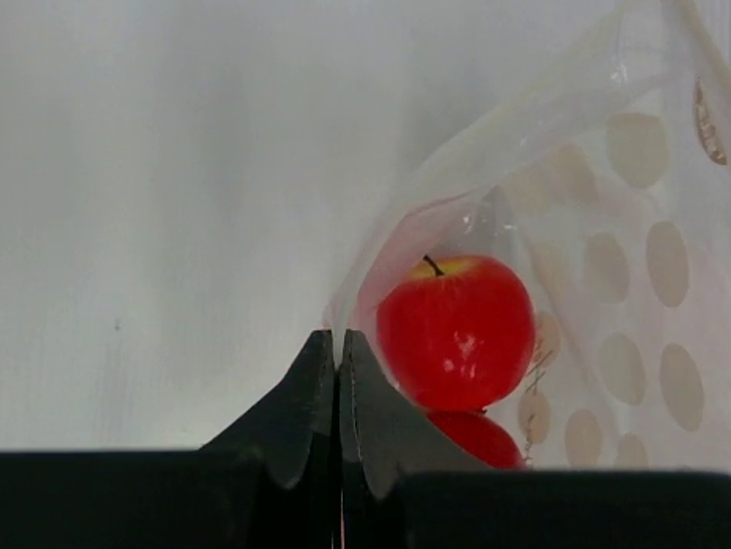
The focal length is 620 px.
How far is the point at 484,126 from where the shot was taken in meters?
0.367

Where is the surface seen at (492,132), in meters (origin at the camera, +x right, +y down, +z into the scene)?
(0.076, -0.085, 0.371)

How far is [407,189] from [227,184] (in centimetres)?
10.3

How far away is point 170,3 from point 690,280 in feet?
1.190

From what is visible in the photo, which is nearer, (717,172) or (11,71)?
(11,71)

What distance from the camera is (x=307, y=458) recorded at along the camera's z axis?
0.075 meters

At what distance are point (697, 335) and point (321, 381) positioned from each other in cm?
38.4

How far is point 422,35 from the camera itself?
0.354 meters

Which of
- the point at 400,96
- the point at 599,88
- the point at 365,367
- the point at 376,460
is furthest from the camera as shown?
the point at 599,88

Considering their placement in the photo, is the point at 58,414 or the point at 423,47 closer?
the point at 58,414

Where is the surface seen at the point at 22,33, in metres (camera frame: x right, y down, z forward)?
(-0.174, -0.122, 0.298)

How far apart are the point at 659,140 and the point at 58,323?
14.98 inches

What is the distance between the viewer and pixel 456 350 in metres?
0.243

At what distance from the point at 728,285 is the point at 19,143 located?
1.440 feet

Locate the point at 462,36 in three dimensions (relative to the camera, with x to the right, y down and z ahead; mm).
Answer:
(57, -139, 360)

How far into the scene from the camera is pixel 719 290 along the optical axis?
1.368ft

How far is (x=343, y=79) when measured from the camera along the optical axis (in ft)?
1.125

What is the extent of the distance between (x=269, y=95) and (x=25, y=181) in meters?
0.134

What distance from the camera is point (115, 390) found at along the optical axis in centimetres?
31.9

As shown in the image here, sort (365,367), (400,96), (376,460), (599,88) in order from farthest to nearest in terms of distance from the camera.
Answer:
(599,88)
(400,96)
(365,367)
(376,460)

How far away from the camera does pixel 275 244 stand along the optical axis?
0.338 metres

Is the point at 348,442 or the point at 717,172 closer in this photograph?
the point at 348,442

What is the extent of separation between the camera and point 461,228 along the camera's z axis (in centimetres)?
37.0
